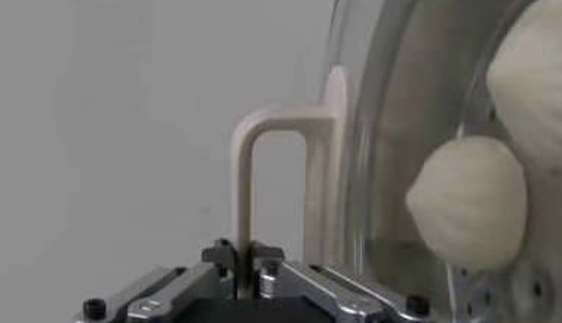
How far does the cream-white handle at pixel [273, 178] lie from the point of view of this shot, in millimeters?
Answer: 527 mm.
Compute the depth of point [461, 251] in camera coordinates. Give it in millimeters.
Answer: 294 mm.
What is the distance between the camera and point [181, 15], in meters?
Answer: 0.491 m.
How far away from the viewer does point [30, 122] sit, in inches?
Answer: 19.0 in.
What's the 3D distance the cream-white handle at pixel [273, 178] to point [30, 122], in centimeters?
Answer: 26.5 cm.
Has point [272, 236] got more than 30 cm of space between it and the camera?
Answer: Yes.
